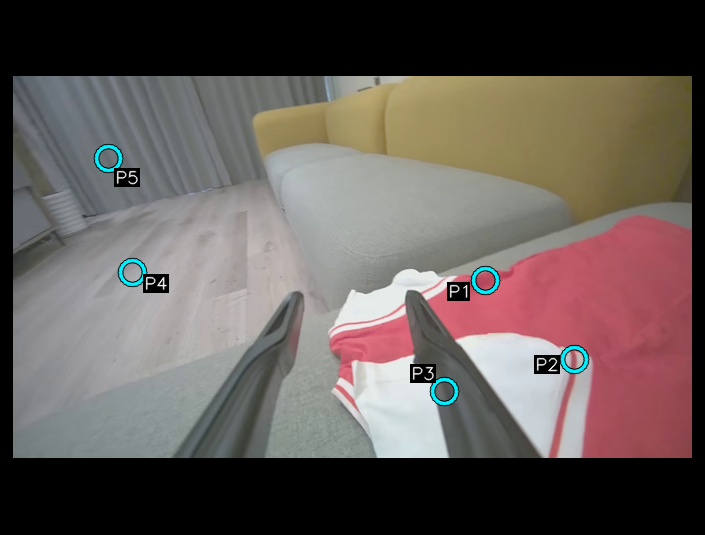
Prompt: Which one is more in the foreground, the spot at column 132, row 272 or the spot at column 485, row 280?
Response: spot at column 485, row 280

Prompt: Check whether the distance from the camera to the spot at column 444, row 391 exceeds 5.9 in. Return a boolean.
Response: False

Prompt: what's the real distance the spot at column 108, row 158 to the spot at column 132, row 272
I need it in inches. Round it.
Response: 87

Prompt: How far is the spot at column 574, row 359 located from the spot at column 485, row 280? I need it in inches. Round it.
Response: 5

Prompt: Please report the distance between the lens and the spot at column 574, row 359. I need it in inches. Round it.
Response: 7

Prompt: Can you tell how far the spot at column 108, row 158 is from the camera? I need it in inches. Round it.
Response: 102

